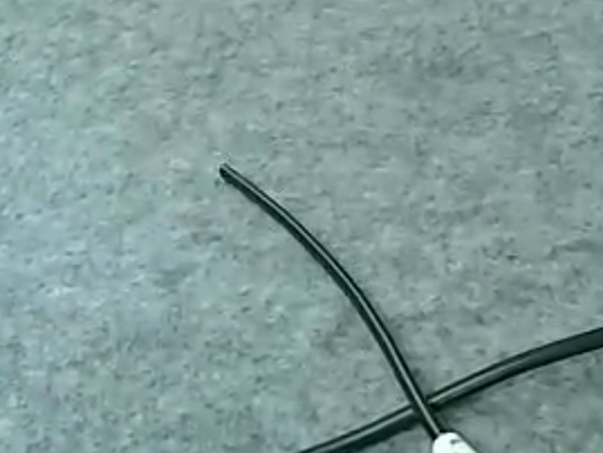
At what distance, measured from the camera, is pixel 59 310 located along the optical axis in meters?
0.30

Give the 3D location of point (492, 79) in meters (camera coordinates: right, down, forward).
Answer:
(0.057, -0.043, 0.313)

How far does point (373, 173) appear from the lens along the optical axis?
0.30 metres

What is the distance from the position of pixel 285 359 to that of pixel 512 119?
3.88 inches

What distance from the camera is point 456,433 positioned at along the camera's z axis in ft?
0.74

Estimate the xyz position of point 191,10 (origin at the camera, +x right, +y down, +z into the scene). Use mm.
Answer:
(-41, -80, 387)

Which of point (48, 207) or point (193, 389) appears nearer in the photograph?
point (193, 389)

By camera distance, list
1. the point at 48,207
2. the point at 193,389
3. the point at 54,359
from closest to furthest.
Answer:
the point at 193,389
the point at 54,359
the point at 48,207

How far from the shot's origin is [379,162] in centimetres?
30.2

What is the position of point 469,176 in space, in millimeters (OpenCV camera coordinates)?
(47, -14, 288)

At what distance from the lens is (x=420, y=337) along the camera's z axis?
0.25 metres

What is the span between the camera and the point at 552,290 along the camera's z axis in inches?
9.99

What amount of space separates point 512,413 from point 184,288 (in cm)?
10.3

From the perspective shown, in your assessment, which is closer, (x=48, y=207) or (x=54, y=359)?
(x=54, y=359)

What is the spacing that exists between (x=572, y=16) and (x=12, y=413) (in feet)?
0.67

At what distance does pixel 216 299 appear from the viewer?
283mm

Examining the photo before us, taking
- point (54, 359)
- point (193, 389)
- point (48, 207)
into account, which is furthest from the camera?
point (48, 207)

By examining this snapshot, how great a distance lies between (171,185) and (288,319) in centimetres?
7.5

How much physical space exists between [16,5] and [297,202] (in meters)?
0.19

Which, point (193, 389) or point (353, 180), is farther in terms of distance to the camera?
point (353, 180)

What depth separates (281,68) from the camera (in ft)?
1.14

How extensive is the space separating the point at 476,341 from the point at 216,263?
0.08m

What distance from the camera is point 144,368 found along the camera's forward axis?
0.27m
